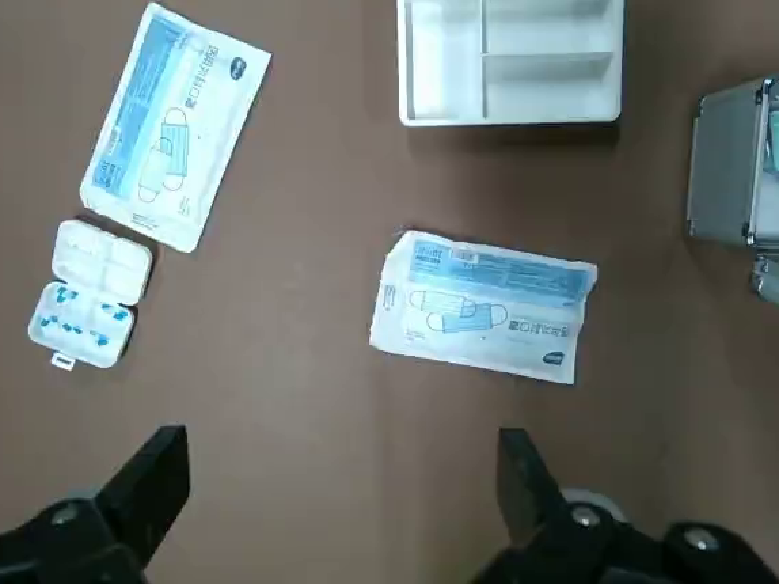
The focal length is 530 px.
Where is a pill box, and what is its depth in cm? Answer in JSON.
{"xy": [83, 318], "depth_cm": 62.1}
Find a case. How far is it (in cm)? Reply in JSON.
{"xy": [747, 204], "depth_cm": 49.2}
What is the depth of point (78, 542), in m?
0.09
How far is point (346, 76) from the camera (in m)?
0.59
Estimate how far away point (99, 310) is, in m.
0.62
